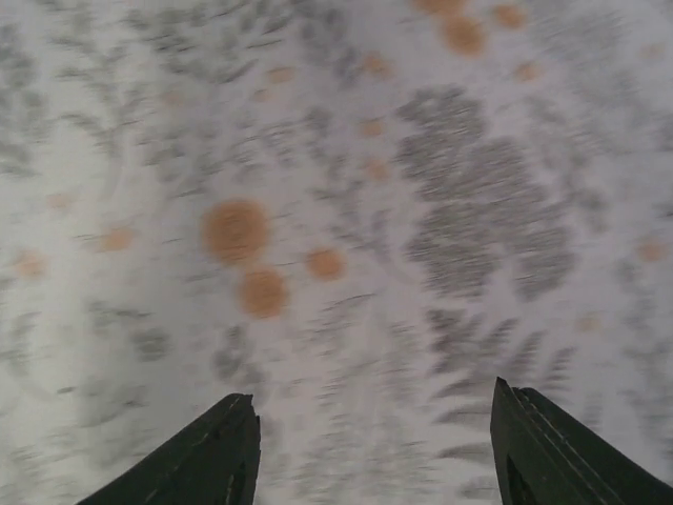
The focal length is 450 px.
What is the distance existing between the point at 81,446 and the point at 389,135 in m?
0.245

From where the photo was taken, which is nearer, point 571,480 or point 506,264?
point 571,480

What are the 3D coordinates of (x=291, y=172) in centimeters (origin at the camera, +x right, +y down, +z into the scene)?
(-2.7, -4.9, 28.0)

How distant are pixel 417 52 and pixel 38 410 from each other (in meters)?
0.308

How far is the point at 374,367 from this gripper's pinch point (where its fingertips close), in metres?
0.162

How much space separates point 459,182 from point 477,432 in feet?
0.491

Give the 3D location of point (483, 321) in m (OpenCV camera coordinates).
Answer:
(0.087, 0.041, 0.260)

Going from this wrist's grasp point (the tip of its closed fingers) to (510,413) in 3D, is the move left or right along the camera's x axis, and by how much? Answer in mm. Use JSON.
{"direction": "right", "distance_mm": 26}

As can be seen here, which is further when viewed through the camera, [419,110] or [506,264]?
[419,110]

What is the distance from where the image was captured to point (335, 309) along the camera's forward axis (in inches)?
10.26

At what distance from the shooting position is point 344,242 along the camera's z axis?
0.270 metres

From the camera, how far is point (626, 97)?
30.0cm

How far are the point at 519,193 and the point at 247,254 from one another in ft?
0.570

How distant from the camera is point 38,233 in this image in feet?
0.879

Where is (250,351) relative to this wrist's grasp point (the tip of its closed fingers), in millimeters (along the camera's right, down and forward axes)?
(-57, 20, 160)

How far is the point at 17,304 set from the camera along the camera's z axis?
0.847 feet

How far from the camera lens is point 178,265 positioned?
0.265m

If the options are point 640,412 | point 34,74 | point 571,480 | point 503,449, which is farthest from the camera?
point 34,74

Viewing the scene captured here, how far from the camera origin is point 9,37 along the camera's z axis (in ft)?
0.975

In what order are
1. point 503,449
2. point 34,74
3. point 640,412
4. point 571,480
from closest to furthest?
point 571,480 → point 503,449 → point 640,412 → point 34,74

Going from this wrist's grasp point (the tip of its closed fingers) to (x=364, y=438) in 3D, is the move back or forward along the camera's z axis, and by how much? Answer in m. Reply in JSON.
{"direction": "forward", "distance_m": 0.150}

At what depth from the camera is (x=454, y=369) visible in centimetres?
25.3

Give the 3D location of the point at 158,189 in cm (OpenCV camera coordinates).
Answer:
(-10.4, -3.7, 27.6)

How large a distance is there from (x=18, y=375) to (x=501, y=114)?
12.64 inches

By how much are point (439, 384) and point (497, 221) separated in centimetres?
10.6

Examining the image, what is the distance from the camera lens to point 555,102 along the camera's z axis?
0.975 ft

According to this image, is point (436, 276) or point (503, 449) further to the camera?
point (436, 276)
